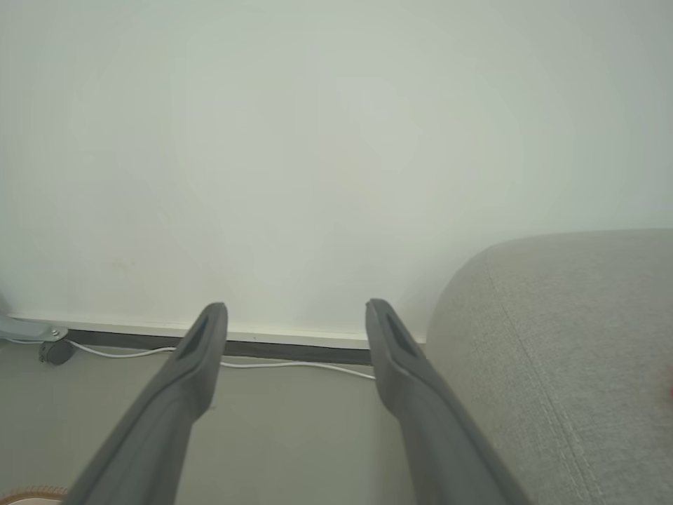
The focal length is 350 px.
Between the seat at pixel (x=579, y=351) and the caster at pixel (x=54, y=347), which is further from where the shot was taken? the caster
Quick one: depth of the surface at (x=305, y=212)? 560 mm
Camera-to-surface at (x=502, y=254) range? 379 mm
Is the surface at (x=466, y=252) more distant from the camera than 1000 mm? no
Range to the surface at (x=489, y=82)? 456 mm
